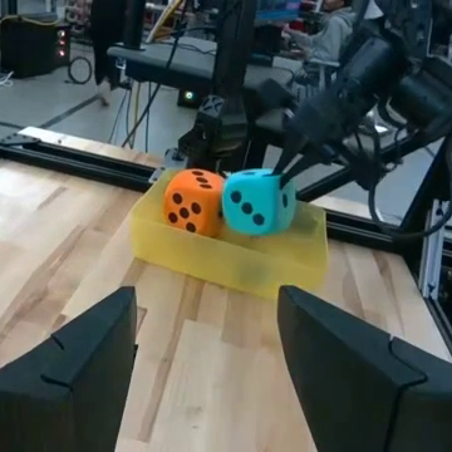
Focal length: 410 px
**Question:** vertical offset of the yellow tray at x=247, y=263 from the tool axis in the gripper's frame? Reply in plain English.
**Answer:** The gripper should go 0.154 metres down.

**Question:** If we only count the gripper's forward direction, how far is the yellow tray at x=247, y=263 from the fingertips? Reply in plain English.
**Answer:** Roughly 0.361 metres ahead of the tips.

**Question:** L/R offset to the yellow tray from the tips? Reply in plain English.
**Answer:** It comes to 0.079 metres right.

